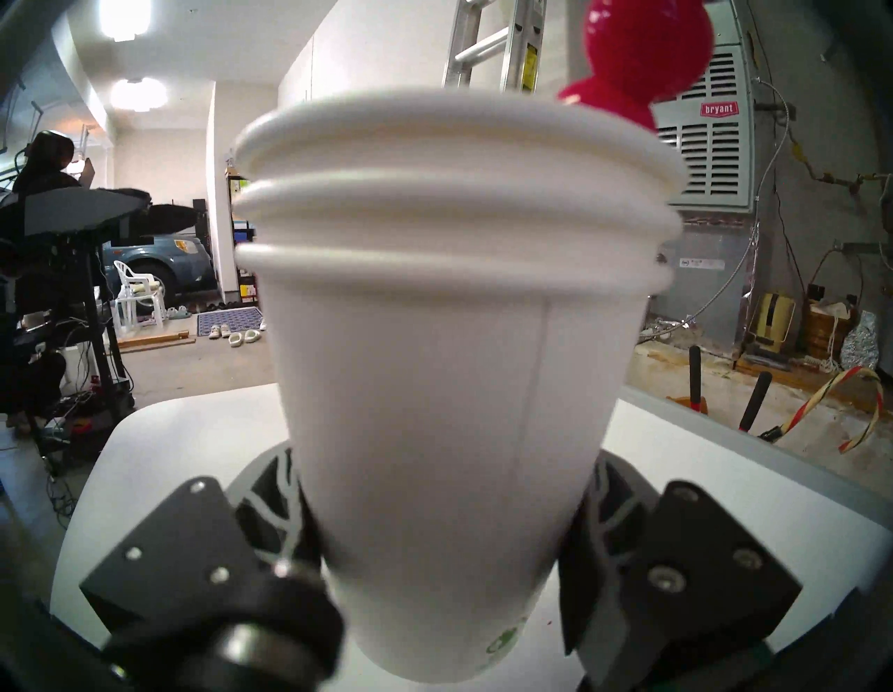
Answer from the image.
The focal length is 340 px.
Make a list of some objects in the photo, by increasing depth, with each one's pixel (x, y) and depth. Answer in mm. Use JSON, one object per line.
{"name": "gray bryant furnace", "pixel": [711, 123], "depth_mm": 815}
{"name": "aluminum ladder", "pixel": [519, 43], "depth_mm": 989}
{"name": "white plastic chair", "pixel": [135, 288], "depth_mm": 3556}
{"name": "doormat", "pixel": [242, 319], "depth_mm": 3988}
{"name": "blue car", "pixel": [179, 262], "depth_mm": 4732}

